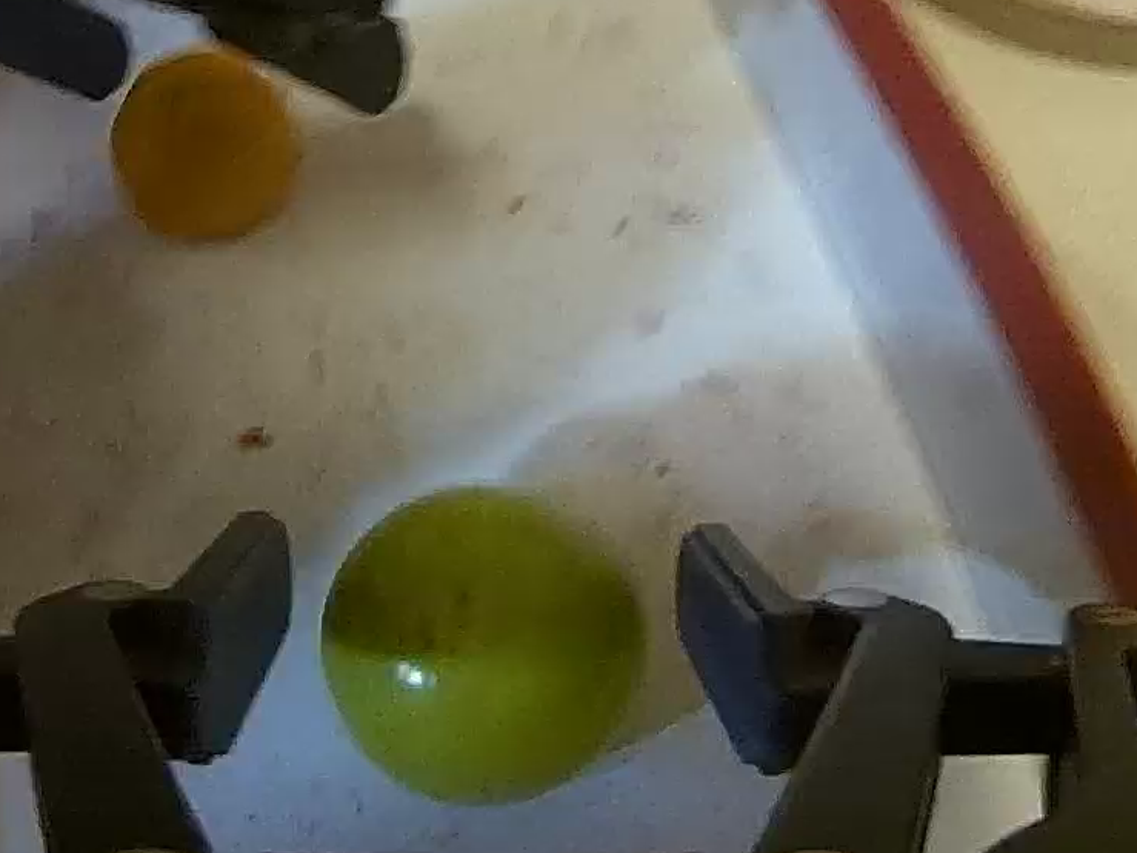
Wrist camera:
Width of the round green fruit please.
1) 0.02m
2) 0.05m

2) 0.05m

I'd like the distance from the camera to the round green fruit.
1) 0.15m
2) 0.32m

1) 0.15m

